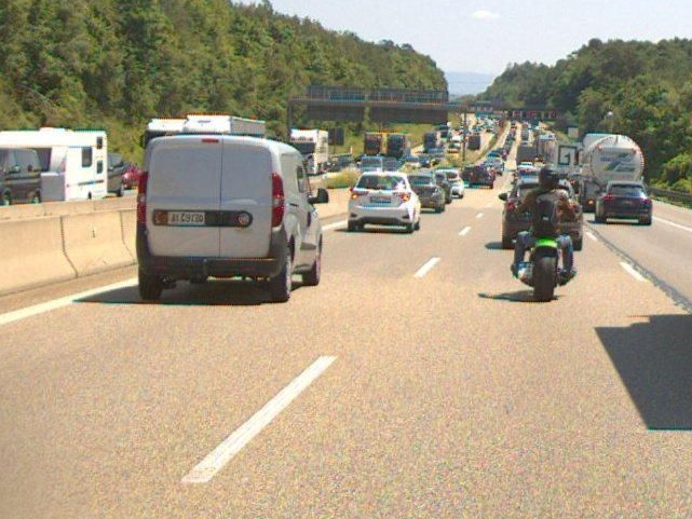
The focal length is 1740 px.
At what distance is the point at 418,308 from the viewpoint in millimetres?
19822

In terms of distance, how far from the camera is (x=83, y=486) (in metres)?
8.80

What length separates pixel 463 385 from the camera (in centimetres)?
1278

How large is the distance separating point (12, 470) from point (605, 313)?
36.7 ft

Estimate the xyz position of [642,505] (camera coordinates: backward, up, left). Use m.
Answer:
(-8.12, -1.10, -1.38)

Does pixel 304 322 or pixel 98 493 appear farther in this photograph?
pixel 304 322

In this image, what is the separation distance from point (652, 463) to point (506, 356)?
214 inches

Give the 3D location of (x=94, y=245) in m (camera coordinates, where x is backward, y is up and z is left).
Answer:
(-25.87, 0.21, 3.59)

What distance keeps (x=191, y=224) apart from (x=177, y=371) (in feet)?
21.2

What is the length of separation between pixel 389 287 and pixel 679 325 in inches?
246

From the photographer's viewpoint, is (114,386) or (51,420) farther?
(114,386)

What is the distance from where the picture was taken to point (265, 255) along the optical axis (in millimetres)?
20031

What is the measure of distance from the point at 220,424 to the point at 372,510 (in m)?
2.94

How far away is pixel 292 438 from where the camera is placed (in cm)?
1017

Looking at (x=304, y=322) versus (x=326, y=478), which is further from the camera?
(x=304, y=322)

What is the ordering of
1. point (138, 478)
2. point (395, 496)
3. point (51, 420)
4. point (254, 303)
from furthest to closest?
point (254, 303) > point (51, 420) > point (138, 478) > point (395, 496)

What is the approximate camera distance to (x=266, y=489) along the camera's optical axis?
872 cm

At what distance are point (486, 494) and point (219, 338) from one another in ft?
27.3

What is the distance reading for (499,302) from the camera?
20854 millimetres

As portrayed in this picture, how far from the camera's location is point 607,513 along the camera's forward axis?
313 inches

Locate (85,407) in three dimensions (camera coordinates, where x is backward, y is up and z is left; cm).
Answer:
(-1173, -91, 167)

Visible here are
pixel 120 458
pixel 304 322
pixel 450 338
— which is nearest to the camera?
pixel 120 458

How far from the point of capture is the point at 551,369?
45.7 ft
